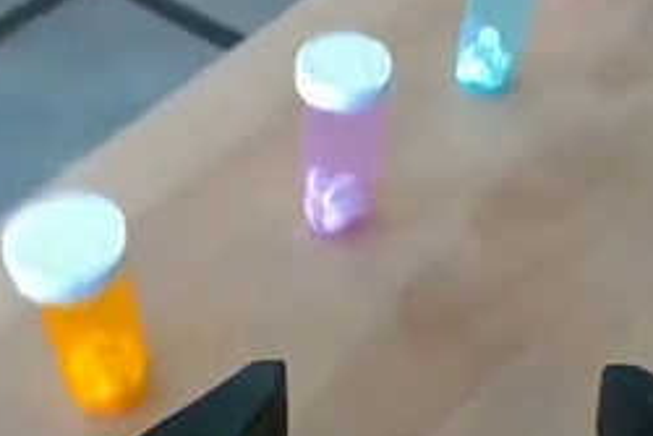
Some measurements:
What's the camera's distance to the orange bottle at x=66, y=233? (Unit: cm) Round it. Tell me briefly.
Seen from the camera, the orange bottle at x=66, y=233 lies at a depth of 19 centimetres.
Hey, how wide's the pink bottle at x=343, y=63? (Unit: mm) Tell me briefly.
Edge to edge, the pink bottle at x=343, y=63 spans 22 millimetres.
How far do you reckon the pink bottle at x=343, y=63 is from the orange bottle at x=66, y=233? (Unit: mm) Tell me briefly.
The distance from the pink bottle at x=343, y=63 to the orange bottle at x=66, y=233 is 88 millimetres.
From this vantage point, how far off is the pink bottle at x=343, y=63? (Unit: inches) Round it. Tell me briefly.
The pink bottle at x=343, y=63 is at a depth of 9 inches.
